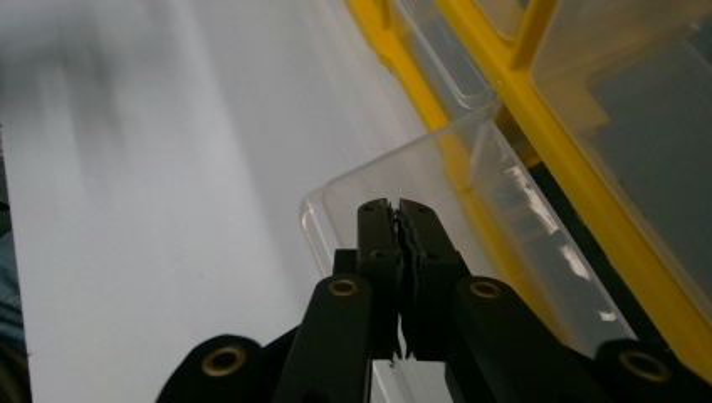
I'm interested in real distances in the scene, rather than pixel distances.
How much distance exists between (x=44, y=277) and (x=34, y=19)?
0.881 feet

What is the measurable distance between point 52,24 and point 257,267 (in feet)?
1.095

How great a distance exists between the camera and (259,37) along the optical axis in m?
0.302

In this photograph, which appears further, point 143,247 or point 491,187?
point 143,247

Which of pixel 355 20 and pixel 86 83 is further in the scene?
pixel 86 83

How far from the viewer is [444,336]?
7.5 cm

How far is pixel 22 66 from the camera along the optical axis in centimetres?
34.0

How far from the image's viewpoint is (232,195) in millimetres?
260

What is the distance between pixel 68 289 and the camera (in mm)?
259

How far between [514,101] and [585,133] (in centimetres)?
2.4

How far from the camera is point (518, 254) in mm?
194

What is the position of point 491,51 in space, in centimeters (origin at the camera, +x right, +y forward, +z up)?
(4.6, 12.3, 5.1)

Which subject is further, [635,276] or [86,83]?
[86,83]

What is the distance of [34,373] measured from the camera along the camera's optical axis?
0.244 metres

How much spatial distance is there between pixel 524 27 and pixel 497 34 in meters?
0.019

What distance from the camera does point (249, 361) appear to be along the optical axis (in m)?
0.055

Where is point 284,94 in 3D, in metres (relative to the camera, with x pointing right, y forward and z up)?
(-0.054, 0.280, 0.082)
